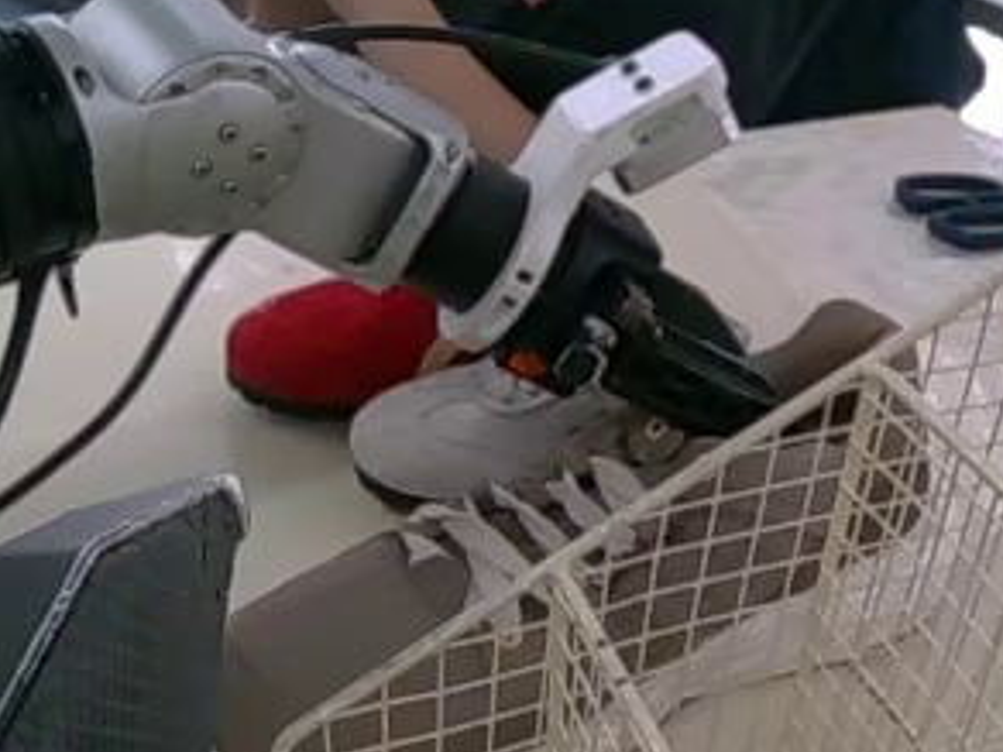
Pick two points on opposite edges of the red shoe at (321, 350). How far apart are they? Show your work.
Actual size ≈ 8.4 cm
Edges: (228, 350), (431, 350)
Size in the image = 431 - 228 = 203 px
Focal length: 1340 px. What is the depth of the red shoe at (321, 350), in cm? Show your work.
Distance from the camera = focal length * actual size / size in the image = 1340 * 8.4 / 203 = 55.4 cm
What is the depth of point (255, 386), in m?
0.55
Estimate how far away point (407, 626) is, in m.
0.39
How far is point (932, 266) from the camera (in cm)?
72.4
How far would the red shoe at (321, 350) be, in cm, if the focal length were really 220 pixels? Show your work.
Distance from the camera = focal length * actual size / size in the image = 220 * 8.4 / 203 = 9.1 cm
